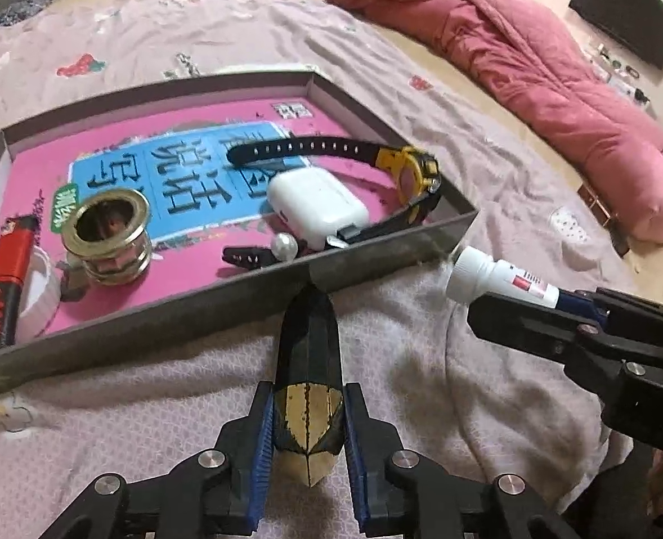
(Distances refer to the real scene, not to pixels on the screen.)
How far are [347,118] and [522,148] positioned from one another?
291mm

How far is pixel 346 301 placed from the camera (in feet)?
0.59

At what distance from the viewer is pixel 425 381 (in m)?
0.17

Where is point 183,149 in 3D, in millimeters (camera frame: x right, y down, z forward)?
(-104, -88, 223)

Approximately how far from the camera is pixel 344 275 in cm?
16.8

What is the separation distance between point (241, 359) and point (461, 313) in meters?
0.12

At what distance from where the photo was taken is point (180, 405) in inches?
5.11

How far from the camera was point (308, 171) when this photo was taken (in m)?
0.20

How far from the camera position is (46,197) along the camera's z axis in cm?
16.9

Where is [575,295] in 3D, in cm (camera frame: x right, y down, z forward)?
(10.8, 0.9, 12.6)

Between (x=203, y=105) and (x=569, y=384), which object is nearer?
(x=569, y=384)

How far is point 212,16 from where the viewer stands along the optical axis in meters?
0.48

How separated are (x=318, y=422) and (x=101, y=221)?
12.9 centimetres

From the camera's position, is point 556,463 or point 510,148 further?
point 510,148

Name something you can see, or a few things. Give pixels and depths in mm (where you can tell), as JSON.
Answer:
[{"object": "pearl", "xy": [286, 243], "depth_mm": 160}, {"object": "shallow grey box", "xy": [206, 311], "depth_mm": 133}, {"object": "white earbud case", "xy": [318, 204], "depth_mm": 179}, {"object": "pink quilt", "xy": [515, 41], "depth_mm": 626}, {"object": "bottle", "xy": [487, 272], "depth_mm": 130}, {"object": "brass ring fitting", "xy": [110, 232]}]

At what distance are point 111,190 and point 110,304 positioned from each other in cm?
5.4

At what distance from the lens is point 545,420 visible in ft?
0.53
